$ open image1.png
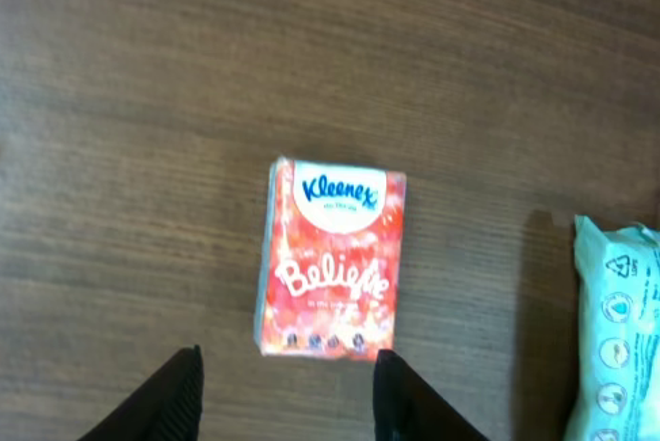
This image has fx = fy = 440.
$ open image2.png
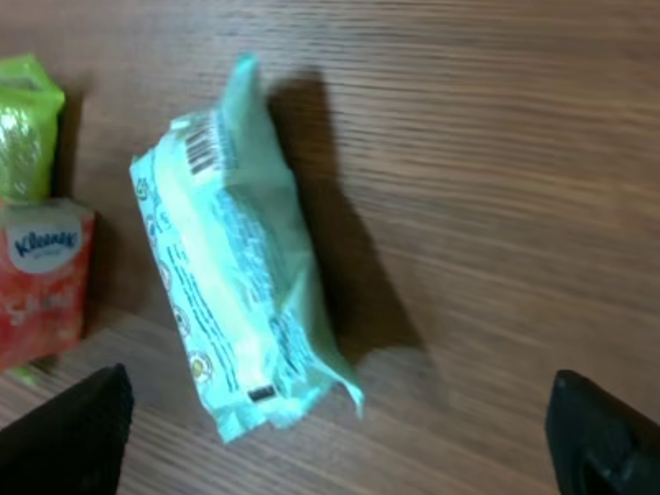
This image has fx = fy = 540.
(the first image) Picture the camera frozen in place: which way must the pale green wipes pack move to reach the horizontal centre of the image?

left

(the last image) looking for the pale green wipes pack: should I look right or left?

left

